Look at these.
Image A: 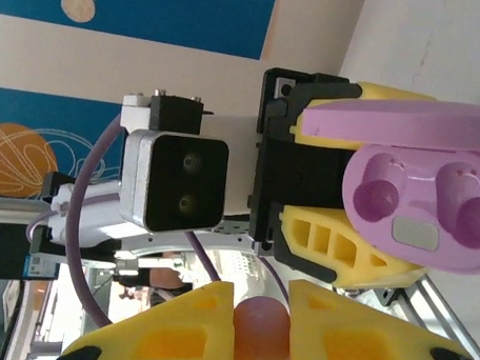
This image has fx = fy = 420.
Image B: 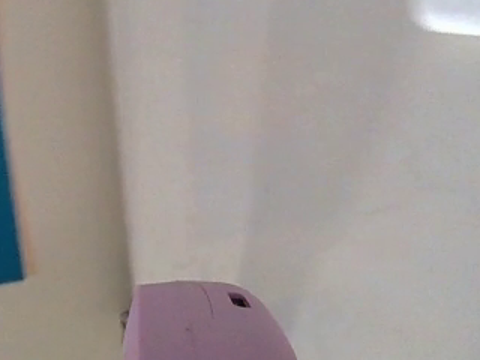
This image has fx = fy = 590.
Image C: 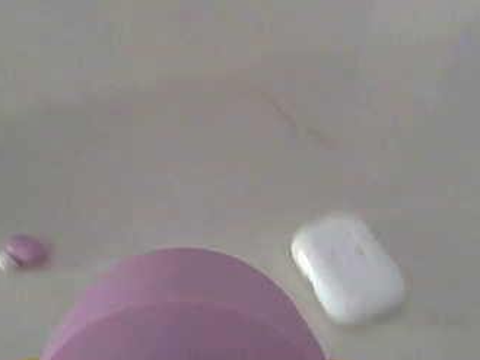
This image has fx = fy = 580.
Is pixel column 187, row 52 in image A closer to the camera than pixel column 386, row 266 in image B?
No.
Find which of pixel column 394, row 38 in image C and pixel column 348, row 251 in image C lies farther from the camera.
pixel column 394, row 38 in image C
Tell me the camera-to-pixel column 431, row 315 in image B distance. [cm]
30
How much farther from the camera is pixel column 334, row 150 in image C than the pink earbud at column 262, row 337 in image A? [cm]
28
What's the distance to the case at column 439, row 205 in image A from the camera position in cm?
12
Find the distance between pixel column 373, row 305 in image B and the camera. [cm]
34
